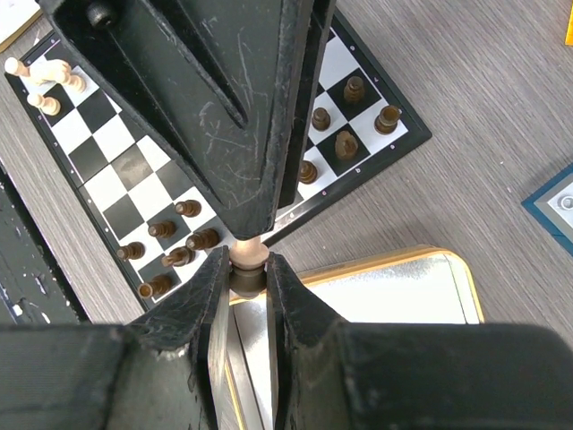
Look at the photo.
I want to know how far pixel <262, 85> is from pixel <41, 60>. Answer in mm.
358 millimeters
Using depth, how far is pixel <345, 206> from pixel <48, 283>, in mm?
295 millimeters
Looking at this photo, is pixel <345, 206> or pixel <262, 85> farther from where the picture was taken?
Pixel <345, 206>
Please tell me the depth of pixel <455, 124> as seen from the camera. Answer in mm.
319 millimeters
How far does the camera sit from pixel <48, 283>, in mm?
364 millimeters
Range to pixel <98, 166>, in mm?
340 millimeters
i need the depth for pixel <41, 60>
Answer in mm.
349 millimeters
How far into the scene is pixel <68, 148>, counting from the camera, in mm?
345 millimeters
